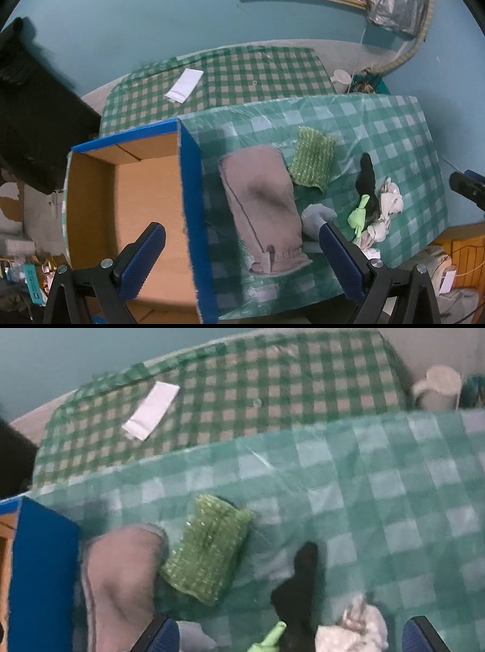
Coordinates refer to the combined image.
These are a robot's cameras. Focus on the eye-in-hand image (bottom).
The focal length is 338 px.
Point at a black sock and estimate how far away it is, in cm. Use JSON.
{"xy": [300, 584], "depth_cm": 30.1}
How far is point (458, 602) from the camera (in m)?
0.295
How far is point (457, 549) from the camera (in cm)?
31.1
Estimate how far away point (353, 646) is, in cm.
27.1
